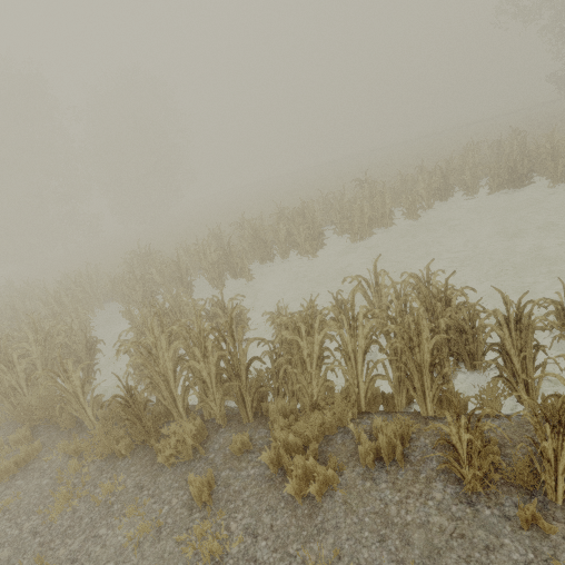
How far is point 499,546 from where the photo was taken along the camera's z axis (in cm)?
299

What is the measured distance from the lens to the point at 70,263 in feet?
98.7

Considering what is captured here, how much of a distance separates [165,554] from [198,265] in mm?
12745

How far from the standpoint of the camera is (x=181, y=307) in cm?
990

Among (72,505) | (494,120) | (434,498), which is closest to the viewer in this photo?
(434,498)

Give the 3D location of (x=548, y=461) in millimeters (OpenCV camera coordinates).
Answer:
(2296, 1539, 2972)

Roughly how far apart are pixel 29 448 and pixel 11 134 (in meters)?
32.9

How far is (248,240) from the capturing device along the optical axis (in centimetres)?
1396

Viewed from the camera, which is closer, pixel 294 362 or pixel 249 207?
pixel 294 362

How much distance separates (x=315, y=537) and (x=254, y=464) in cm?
135

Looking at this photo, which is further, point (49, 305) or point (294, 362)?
point (49, 305)

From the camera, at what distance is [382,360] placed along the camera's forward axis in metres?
5.13

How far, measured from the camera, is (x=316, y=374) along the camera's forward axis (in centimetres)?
540

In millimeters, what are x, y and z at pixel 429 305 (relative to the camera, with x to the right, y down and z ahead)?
(2320, 365, 5528)

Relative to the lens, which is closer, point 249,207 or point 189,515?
point 189,515

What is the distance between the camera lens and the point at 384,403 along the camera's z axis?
17.0 feet

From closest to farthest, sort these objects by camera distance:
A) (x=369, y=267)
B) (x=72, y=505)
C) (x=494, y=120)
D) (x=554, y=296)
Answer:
(x=72, y=505) < (x=554, y=296) < (x=369, y=267) < (x=494, y=120)

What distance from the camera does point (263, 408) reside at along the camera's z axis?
5517 mm

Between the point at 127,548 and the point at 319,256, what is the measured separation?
37.4 feet

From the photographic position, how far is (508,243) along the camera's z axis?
10815 mm
